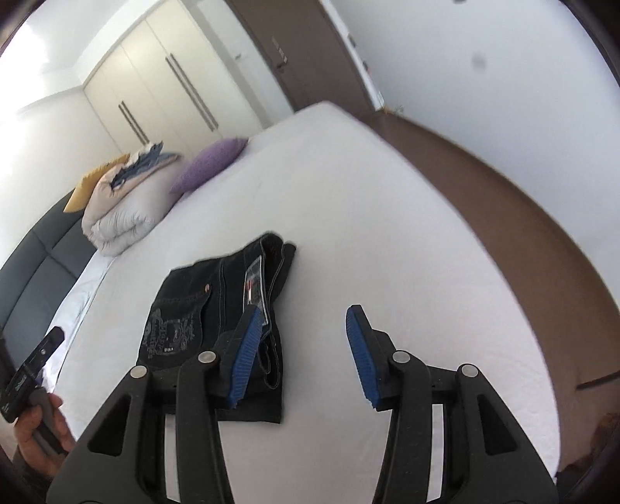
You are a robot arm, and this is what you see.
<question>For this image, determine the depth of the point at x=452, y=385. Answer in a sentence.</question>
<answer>Relative to the camera, the point at x=452, y=385 sits at a depth of 6.7 centimeters.</answer>
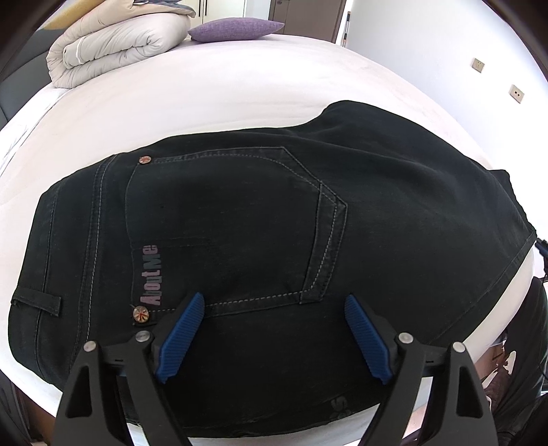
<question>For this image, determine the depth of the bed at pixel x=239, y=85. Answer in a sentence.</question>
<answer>Relative to the camera, the bed at pixel x=239, y=85 sits at a depth of 25.7 centimeters.</answer>
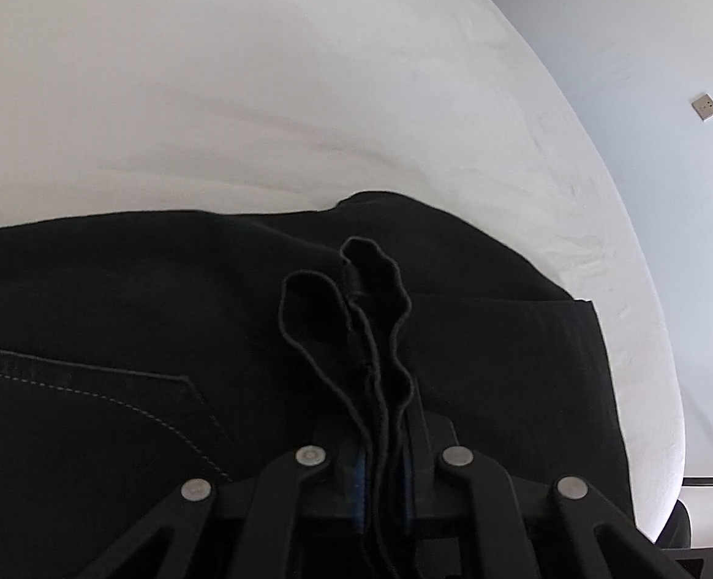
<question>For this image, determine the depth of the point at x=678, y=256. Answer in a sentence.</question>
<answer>Relative to the camera, the point at x=678, y=256 sits at a depth of 89.1 centimeters.</answer>
